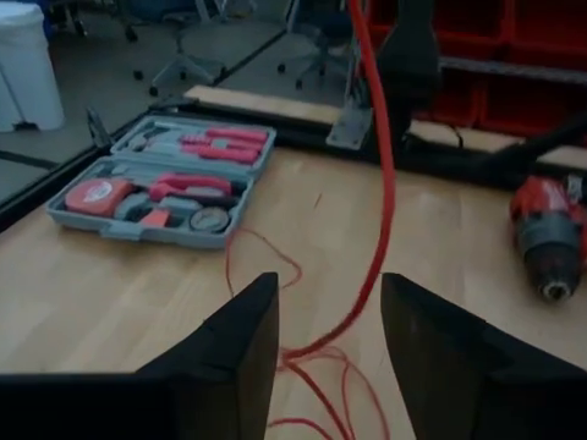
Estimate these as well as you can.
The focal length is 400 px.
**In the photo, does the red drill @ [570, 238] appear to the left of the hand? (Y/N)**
N

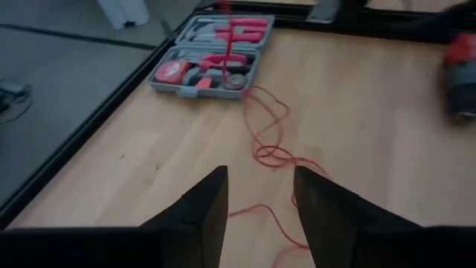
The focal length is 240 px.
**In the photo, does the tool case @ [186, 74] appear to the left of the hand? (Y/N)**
Y

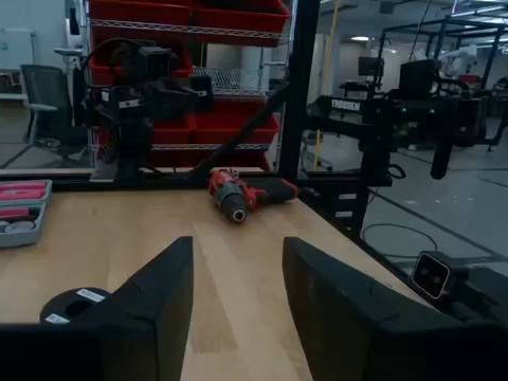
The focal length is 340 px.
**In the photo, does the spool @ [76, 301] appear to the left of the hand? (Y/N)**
Y

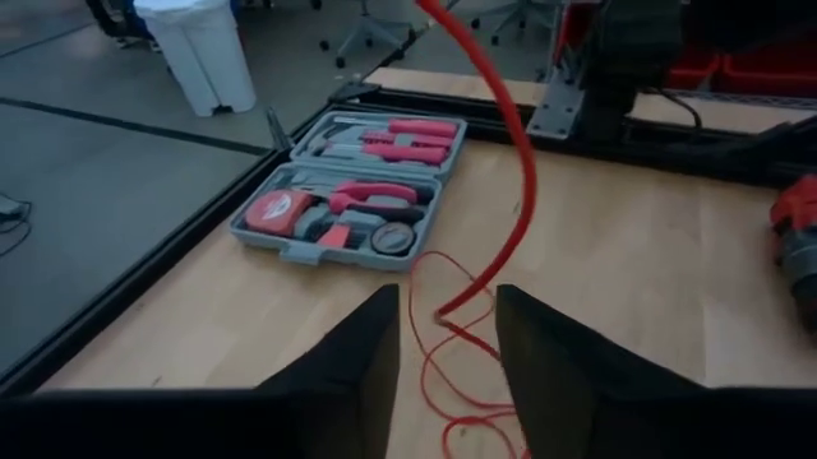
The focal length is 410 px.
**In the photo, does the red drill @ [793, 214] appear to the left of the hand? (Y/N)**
N

